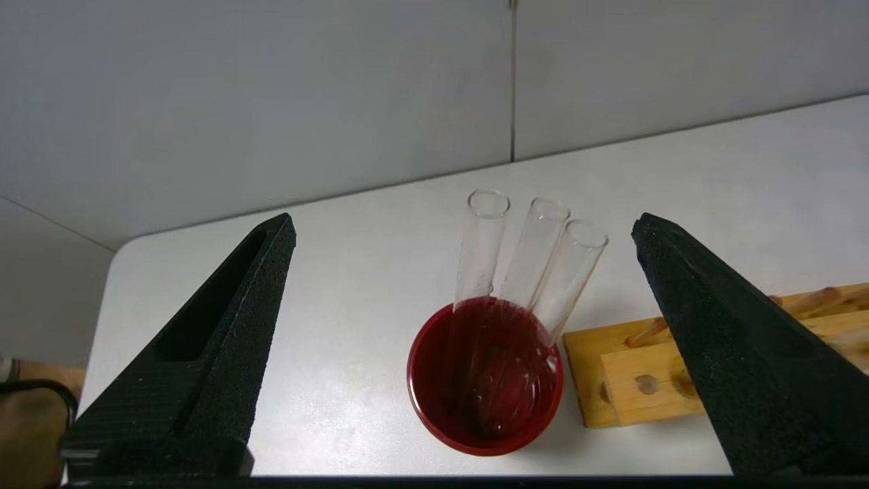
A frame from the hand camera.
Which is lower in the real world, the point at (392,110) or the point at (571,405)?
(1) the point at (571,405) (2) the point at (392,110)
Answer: 1
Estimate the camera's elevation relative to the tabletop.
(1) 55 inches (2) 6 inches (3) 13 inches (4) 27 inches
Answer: 3
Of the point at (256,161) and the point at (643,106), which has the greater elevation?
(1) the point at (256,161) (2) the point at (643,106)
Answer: 1
